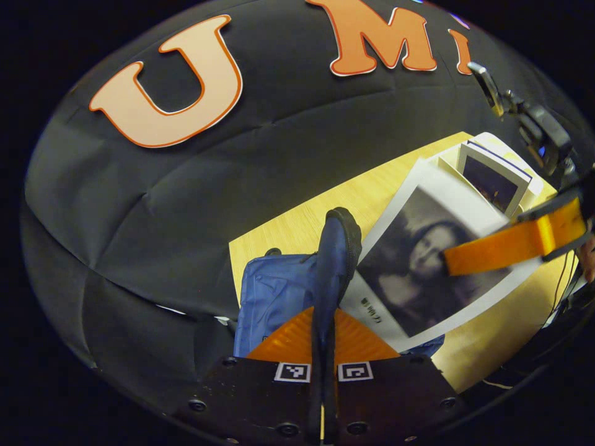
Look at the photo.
depth check: the point at (173,295) vs the point at (217,153), which is farther the point at (173,295)
distance camera the point at (310,85)
I need it in metres. 0.322 m
Compute the norm of the vector from the point at (329,201) to the point at (310,85). I need it in metres. 0.408 m
Calculate the distance from the point at (240,218) to the point at (204,267). I need it in metres. 0.248 m
